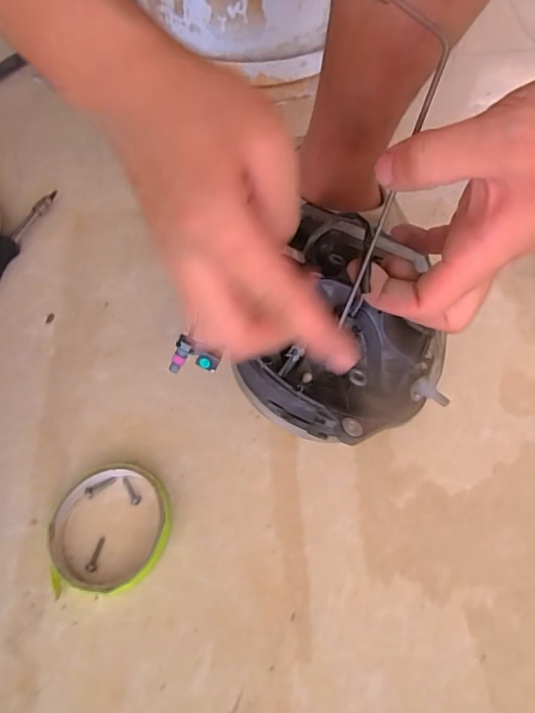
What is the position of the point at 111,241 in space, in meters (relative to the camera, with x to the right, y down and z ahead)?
(-0.154, -0.114, 0.496)

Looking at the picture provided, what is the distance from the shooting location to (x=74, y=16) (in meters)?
0.20

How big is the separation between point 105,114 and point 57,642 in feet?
1.06

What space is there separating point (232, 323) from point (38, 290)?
33.1 cm

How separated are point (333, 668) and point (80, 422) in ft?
0.85

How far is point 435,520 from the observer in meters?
0.37

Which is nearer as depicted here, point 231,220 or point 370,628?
point 231,220

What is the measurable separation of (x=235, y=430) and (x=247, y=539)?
8.4cm

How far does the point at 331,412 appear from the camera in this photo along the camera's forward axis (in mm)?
262

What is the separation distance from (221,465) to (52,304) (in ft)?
0.72

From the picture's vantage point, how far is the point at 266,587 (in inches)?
13.81

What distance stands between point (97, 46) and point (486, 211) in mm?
172

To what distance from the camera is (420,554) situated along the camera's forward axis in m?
0.36

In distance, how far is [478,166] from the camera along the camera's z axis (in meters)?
0.20

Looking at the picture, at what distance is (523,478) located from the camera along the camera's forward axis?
385 mm

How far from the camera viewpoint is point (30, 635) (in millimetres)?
336

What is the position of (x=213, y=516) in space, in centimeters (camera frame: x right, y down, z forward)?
(-4.0, 11.8, 37.2)

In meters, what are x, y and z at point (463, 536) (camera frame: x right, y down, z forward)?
(0.142, 0.131, 0.366)

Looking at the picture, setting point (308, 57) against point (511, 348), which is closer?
point (511, 348)

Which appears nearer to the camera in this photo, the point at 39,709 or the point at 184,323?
the point at 39,709

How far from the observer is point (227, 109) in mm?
191

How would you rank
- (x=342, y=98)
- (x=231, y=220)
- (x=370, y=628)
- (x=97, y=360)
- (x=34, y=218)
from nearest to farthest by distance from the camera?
(x=231, y=220) < (x=342, y=98) < (x=370, y=628) < (x=97, y=360) < (x=34, y=218)

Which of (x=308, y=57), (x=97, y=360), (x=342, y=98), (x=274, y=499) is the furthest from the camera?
(x=308, y=57)
